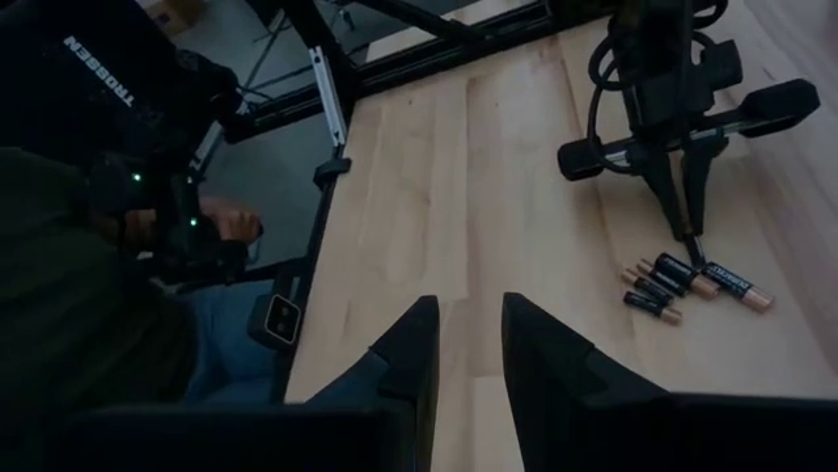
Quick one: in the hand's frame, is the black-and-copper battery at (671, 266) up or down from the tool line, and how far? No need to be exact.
Down: 0.09 m.
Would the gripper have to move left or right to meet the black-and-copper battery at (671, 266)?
Right.
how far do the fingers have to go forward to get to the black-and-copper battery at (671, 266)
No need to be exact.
~0.21 m.
